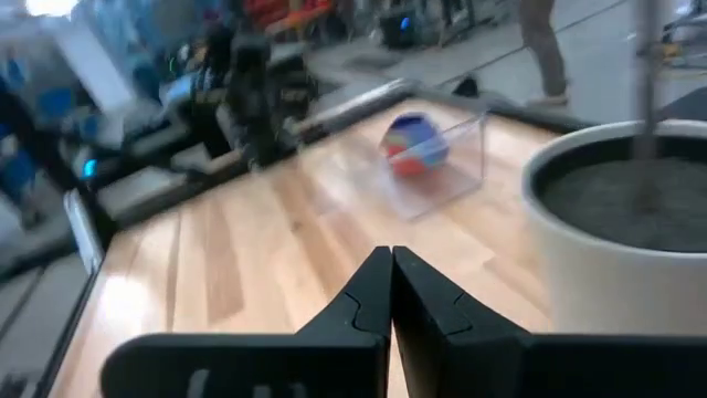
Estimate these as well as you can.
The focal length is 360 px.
What direction, left or right, puts the gripper in line with the white pot at <624, 289>?
Answer: From the hand's current position, the white pot at <624, 289> is to the right.
In the gripper's own frame, what's the up/down move from the current aim to the white pot at <624, 289>?
Answer: The up/down offset of the white pot at <624, 289> from the tool axis, in the end effector's frame, is 5.0 cm down.
gripper pushed 10 cm where it points... still short of the white pot at <624, 289>? Yes or no?
Answer: No.
